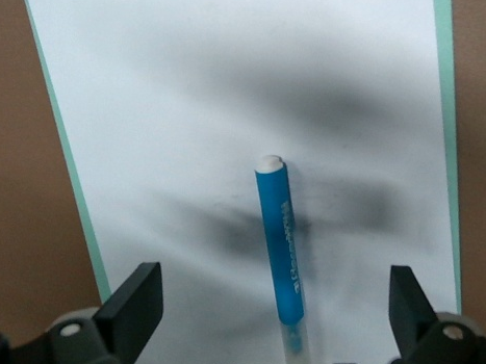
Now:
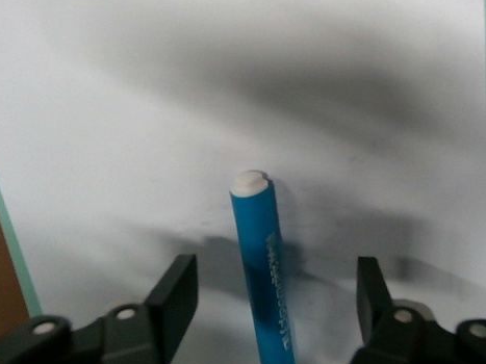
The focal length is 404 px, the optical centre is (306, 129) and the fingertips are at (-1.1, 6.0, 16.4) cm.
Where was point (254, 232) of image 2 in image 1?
[272, 201]
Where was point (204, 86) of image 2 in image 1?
[231, 93]
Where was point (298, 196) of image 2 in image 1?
[305, 174]
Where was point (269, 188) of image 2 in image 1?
[283, 168]
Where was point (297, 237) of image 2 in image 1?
[304, 206]
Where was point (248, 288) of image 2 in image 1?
[267, 245]
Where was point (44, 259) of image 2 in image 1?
[109, 229]
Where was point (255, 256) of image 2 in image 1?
[273, 219]
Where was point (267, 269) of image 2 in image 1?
[282, 229]
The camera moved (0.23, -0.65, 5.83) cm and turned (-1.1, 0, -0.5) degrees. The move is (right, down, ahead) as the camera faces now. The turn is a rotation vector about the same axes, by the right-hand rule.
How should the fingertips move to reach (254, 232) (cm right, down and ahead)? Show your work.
Match in image 1: (272, 201)
Lens distortion: small
Corrected for the turn = (272, 201) rotated by (1.1, 0, 0.5) degrees = (272, 193)
Shift in y = 193 − 232 = -39 px
Pixels from centre = 193 − 129 = 64 px
Depth = (focal length × move down − pixels from centre × move ahead) / shift = (404 × (-0.65) − 64 × 5.83) / (-39) = (-262.6 − 373.12) / (-39) = -635.72 / (-39) = 16.3 cm
Right of the camera = (x − centre x) × depth / focal length = (254 − 306) × 16.3 / 404 = -2.1 cm
Down from the camera = (y − centre y) × depth / focal length = (232 − 129) × 16.3 / 404 = 4.2 cm
From the fingertips = (right, down, depth) − fingertips = (-2.1, 4.2, 16.3) − (-1.1, 6.0, 16.4) = (-1.0, -1.8, -0.1) cm
Would closing now pinch that exact spot? no
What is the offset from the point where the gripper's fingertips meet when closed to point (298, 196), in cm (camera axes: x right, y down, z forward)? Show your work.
Match in image 1: (305, 174)
Lens distortion: small
Corrected for the turn = (305, 174) rotated by (1.1, 0, 0.5) degrees = (305, 166)
Shift in y = 166 − 196 = -30 px
Pixels from centre = 166 − 129 = 37 px
Depth = (focal length × move down − pixels from centre × move ahead) / shift = (404 × (-0.65) − 37 × 5.83) / (-30) = (-262.6 − 215.71) / (-30) = -478.31 / (-30) = 15.9 cm
Right of the camera = (x − centre x) × depth / focal length = (298 − 306) × 15.9 / 404 = -0.3 cm
Down from the camera = (y − centre y) × depth / focal length = (196 − 129) × 15.9 / 404 = 2.6 cm
From the fingertips = (right, down, depth) − fingertips = (-0.3, 2.6, 15.9) − (-1.1, 6.0, 16.4) = (0.8, -3.4, -0.5) cm
Would closing now pinch that exact spot? no
